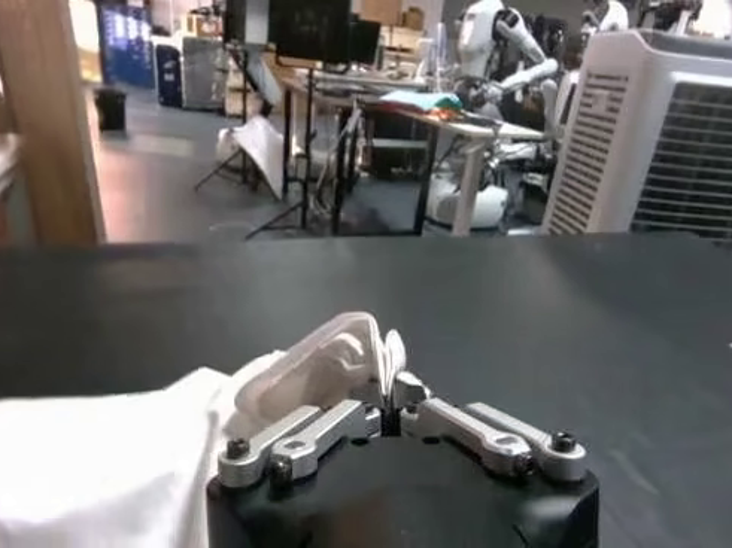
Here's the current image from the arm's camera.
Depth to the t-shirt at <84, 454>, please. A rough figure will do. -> Approximately 30 centimeters.
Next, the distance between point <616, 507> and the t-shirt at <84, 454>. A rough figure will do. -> Approximately 34 centimeters.
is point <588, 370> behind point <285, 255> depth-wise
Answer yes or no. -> No.
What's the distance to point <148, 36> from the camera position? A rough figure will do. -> Approximately 587 centimeters.
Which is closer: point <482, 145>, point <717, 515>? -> Point <717, 515>.
